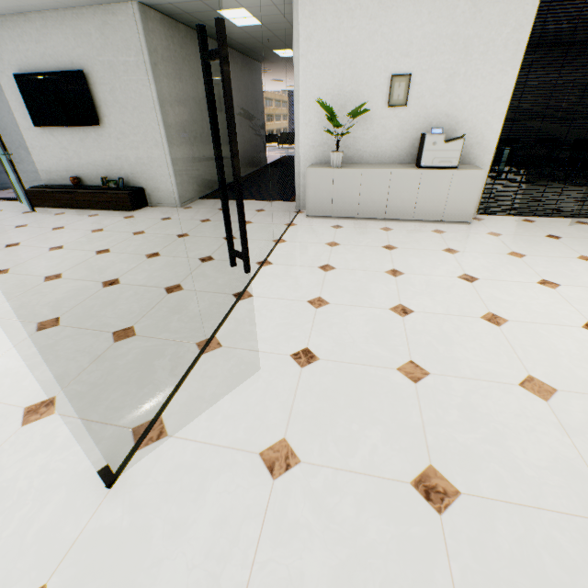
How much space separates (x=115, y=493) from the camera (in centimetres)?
138

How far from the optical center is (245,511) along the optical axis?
131cm

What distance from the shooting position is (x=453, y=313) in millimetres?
2574

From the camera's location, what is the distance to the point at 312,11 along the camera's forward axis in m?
4.09

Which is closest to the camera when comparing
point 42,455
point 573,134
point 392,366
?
point 42,455

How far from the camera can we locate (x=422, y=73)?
4.19 meters

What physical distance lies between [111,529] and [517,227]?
5.66 meters

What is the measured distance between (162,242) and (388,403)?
374cm

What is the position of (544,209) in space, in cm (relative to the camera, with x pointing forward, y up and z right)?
(485, 140, 413)

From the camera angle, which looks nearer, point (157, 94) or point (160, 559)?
point (160, 559)

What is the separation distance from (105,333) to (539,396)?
3.15 meters

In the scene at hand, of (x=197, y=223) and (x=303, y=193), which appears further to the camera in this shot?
(x=303, y=193)

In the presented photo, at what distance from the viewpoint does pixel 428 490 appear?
137cm

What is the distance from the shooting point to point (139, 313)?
2662mm

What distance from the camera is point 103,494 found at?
4.52 feet

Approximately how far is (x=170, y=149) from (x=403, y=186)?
416 centimetres

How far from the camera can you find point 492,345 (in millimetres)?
2209

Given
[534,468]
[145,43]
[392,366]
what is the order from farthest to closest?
1. [145,43]
2. [392,366]
3. [534,468]

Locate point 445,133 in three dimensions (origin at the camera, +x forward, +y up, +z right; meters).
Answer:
(4.50, 2.45, 2.31)

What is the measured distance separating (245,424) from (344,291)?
5.45ft

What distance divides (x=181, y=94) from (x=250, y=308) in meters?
5.13

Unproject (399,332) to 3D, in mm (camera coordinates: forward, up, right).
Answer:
(2369, -307, 848)

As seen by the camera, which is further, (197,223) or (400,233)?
(197,223)
